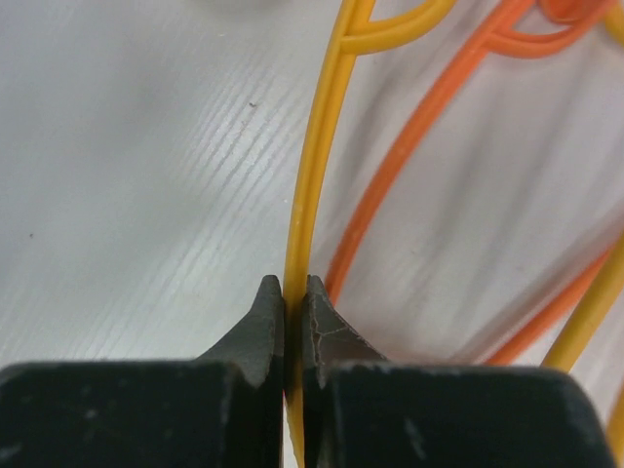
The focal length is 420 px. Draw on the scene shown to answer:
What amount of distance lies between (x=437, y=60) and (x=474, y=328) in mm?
102

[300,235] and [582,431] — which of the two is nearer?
[582,431]

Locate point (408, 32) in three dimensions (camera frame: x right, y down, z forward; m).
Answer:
(0.029, -0.062, 0.129)

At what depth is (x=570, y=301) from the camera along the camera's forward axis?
6.28 inches

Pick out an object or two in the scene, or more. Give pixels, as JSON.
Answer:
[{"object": "orange hanger", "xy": [407, 142]}, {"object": "yellow hanger", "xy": [322, 127]}]

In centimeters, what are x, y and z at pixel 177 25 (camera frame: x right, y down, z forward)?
(-5.0, -7.8, 15.6)

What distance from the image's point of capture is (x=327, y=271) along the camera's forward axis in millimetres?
168

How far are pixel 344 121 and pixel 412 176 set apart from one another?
33mm

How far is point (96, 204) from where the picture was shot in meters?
0.170

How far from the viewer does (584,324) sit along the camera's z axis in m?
0.151

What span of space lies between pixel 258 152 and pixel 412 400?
0.459ft

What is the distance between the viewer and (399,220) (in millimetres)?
163

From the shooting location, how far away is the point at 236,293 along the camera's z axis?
17.3 cm

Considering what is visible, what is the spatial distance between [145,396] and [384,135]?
14.1cm

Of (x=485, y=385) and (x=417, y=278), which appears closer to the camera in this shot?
(x=485, y=385)

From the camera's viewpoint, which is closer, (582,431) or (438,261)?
(582,431)

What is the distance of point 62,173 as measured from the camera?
0.169m

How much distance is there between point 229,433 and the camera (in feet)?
0.122
